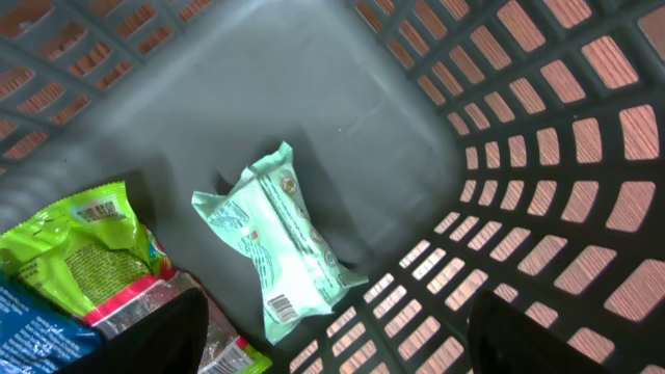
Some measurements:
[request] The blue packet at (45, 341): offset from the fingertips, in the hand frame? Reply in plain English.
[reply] 18.2 cm left, 10.8 cm down and 7.6 cm forward in the hand's frame.
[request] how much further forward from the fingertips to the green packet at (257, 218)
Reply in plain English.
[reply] 12.1 cm along the approach axis.
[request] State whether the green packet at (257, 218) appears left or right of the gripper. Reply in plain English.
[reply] I'd say left.
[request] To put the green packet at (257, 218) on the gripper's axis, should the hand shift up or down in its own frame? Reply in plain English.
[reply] In the gripper's frame, pointing straight at the green packet at (257, 218) requires the gripper to move down.
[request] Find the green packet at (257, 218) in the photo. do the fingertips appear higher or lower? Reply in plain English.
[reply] The fingertips are lower in the photo.
